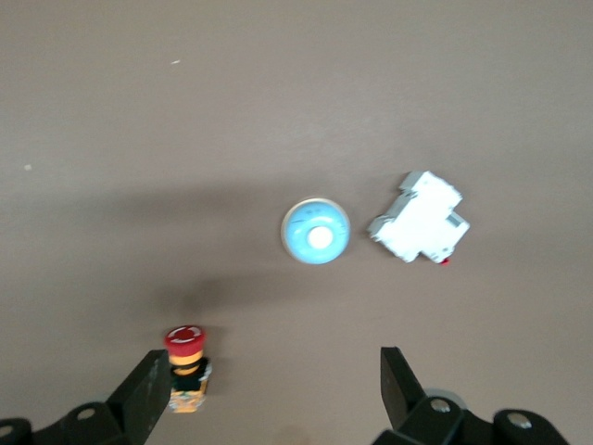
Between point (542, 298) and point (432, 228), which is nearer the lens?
point (432, 228)
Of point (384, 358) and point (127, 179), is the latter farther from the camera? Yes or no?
yes
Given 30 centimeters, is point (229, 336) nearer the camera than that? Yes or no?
no
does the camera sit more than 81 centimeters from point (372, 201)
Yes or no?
no
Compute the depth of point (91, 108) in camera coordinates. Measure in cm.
approximately 32.3 centimeters
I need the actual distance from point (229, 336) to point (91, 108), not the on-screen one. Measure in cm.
approximately 25.3 centimeters
